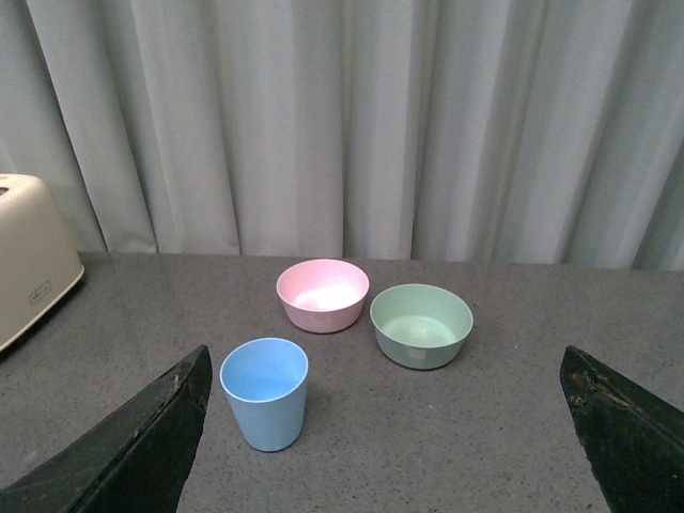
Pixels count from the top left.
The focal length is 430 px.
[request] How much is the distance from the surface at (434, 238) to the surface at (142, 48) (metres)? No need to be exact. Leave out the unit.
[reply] 0.50
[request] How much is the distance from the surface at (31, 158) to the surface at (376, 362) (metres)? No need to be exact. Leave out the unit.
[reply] 0.58
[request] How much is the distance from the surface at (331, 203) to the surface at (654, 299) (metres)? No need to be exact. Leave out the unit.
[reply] 0.48
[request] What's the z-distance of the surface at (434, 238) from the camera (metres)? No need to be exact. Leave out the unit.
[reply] 0.72
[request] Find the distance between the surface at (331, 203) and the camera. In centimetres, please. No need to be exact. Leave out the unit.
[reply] 65
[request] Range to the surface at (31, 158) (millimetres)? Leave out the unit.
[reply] 617
